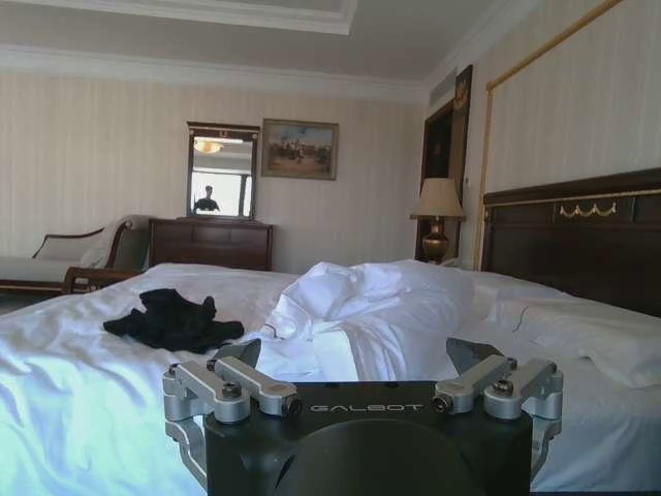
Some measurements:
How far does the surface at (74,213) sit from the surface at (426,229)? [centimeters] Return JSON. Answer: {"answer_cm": 368}
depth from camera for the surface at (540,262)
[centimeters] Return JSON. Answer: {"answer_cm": 214}
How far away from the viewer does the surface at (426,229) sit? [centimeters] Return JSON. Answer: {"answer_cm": 435}
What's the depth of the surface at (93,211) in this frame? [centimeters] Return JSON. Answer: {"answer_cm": 421}
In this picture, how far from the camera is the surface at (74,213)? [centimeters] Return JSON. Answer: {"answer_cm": 419}
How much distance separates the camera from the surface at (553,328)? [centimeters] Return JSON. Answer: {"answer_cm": 130}
